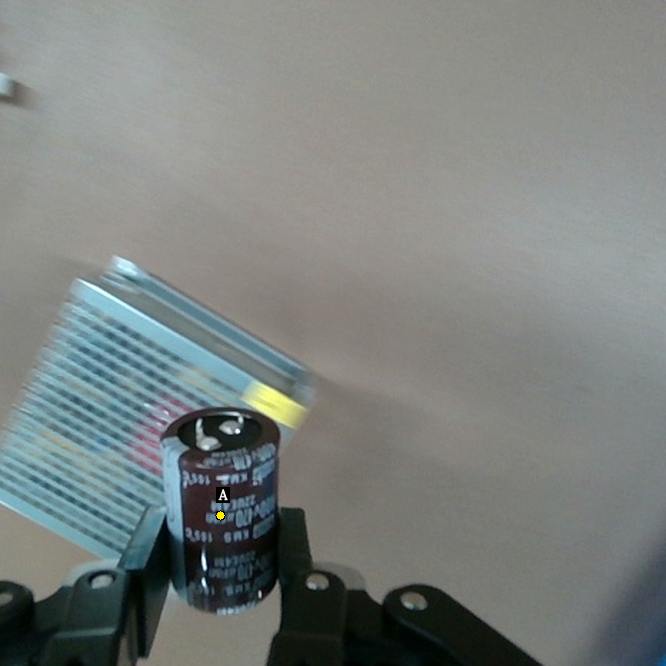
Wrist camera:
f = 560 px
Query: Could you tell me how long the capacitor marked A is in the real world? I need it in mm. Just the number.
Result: 54
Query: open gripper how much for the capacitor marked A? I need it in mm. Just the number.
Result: 29
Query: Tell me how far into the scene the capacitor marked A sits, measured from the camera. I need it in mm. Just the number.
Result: 136
